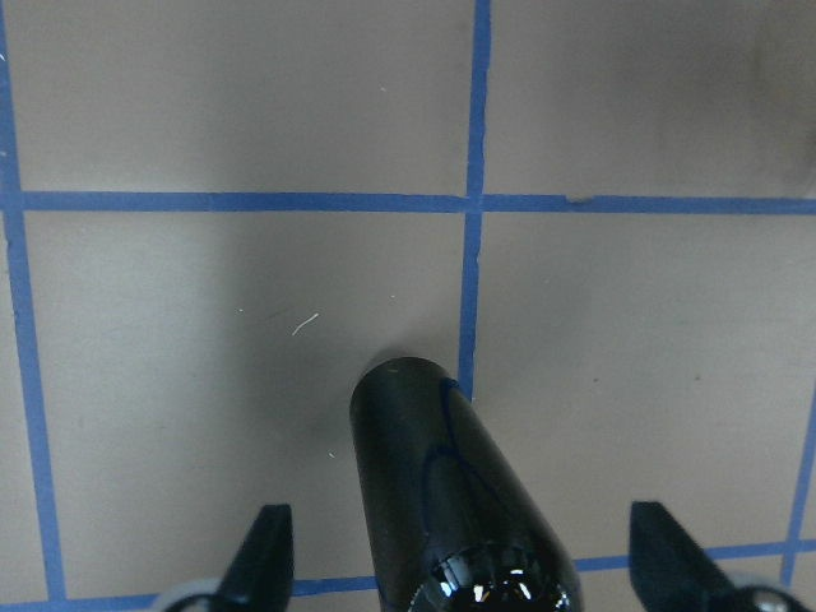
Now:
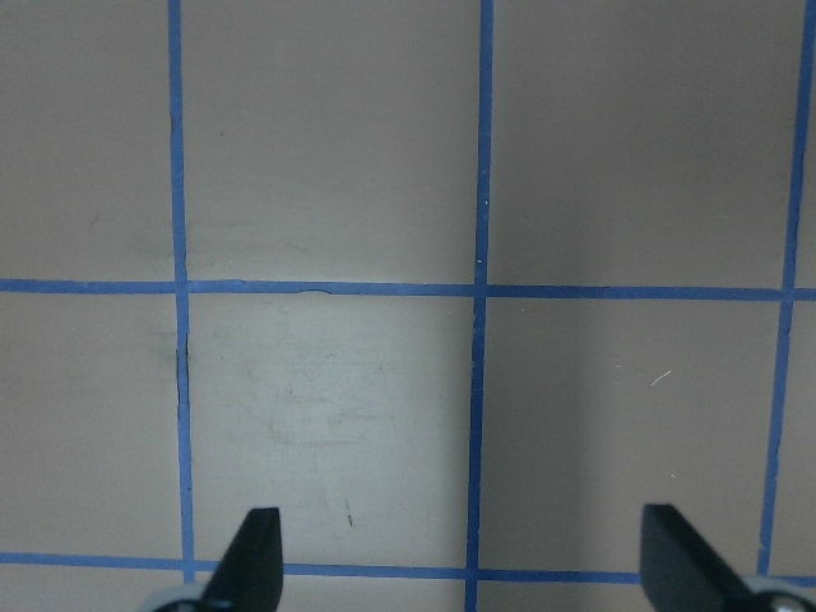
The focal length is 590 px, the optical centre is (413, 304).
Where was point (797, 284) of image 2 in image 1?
[485, 189]
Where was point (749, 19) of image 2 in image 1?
out of view
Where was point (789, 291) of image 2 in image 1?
[476, 198]
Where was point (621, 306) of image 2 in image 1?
[241, 222]
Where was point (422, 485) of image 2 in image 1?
out of view
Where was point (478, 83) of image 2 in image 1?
out of view
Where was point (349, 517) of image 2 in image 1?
out of view
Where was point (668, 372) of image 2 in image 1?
[317, 315]
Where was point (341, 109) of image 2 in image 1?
out of view
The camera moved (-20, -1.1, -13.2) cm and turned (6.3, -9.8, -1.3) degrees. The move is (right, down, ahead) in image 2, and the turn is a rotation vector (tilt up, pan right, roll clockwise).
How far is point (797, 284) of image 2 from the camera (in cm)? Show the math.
In image 1: (485, 189)
Lens distortion: small
With the camera's turn undone = (485, 189) rotated by (-6.3, 9.8, 1.3) degrees = (591, 255)
Shift in x = 591 - 797 = -206 px
Pixels from centre = 591 - 413 = 178 px
Depth = (focal length * move right - pixels from centre * move ahead) / shift = (590 * (-20) - 178 * (-13.2)) / (-206) = (-11800 - (-2349.6)) / (-206) = -9450.4 / (-206) = 45.9 cm
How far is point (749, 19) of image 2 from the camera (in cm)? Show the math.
In image 1: out of view, so can't triangulate
Depth by eye: about 44.0 cm
